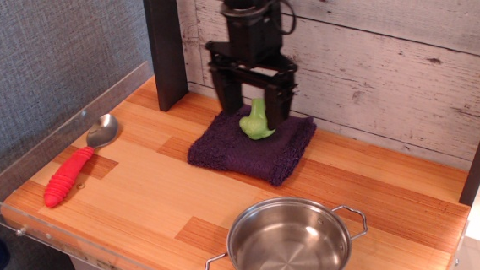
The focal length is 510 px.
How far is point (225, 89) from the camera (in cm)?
50.0
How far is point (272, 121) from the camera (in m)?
0.479
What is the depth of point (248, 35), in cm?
43.9
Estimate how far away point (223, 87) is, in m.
0.496
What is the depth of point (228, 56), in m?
0.469
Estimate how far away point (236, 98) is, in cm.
51.9
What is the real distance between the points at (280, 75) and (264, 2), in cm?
6.2
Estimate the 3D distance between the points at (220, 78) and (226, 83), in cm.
1.1
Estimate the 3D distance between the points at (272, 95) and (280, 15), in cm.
7.3
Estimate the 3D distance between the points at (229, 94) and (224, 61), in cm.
3.3
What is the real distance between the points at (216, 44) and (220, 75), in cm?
3.1
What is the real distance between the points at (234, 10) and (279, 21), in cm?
4.9
